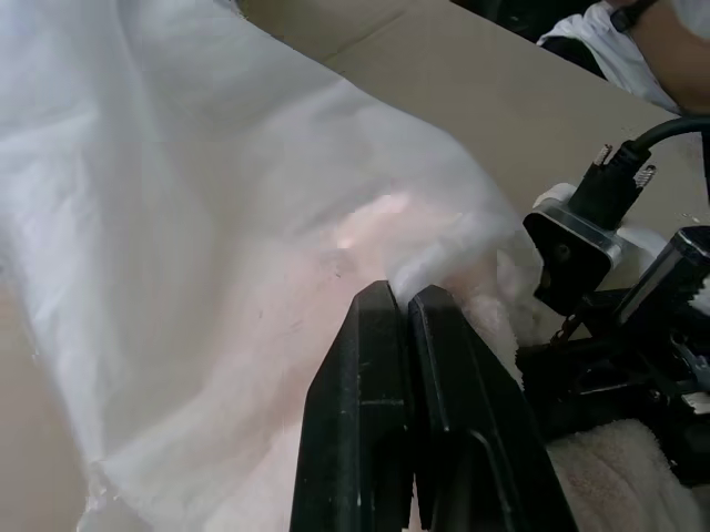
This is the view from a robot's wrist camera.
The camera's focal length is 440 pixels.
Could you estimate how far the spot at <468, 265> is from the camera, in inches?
3.7 inches.

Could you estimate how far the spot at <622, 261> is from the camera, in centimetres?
16.3 centimetres.

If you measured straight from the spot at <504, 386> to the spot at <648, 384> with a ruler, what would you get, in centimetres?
9.6 centimetres.

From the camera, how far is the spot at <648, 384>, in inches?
5.1 inches.

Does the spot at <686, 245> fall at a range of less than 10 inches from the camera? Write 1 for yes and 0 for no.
1

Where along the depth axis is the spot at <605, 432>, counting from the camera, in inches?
4.9 inches.

